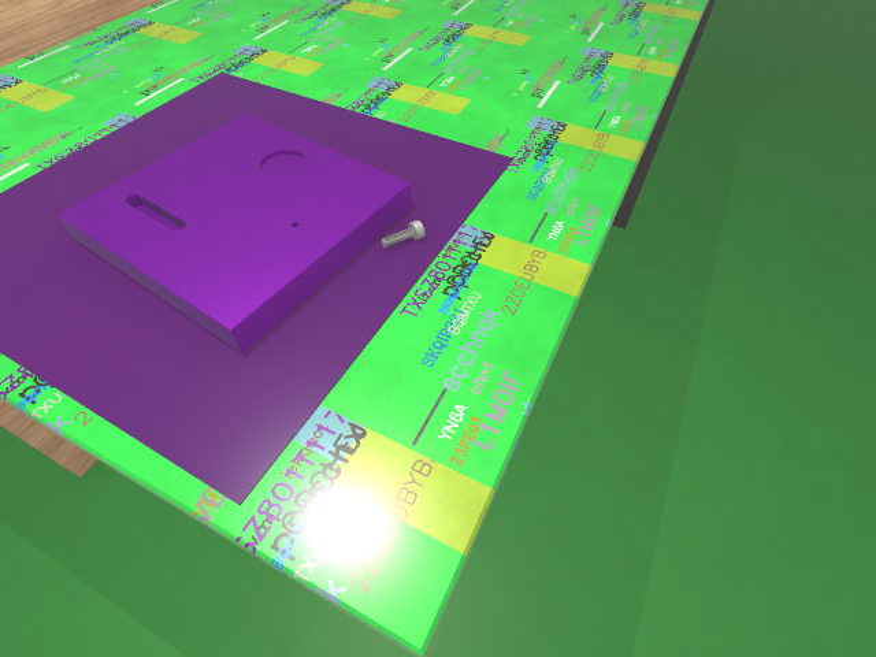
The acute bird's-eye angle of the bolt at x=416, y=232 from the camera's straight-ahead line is 58°.
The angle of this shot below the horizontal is 52°.
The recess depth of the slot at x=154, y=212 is 1 cm.
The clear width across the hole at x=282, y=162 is 4 cm.
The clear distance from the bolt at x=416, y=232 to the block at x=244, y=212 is 1 cm.
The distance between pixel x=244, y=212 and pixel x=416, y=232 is 14 cm.
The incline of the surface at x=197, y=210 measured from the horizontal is 0°.
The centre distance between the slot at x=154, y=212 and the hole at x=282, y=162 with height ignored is 12 cm.
